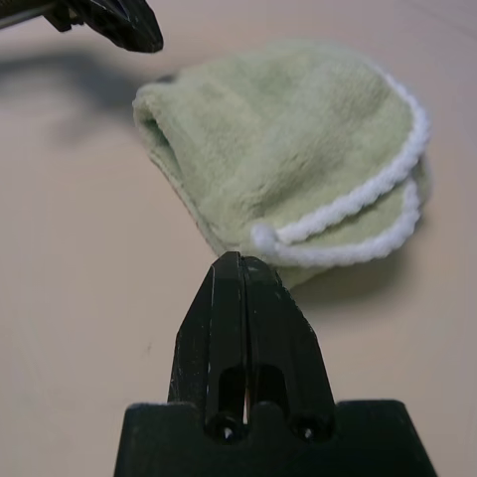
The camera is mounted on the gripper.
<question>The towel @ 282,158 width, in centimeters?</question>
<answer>13.0 cm wide.</answer>
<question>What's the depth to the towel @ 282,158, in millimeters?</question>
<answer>I'd estimate 187 mm.</answer>
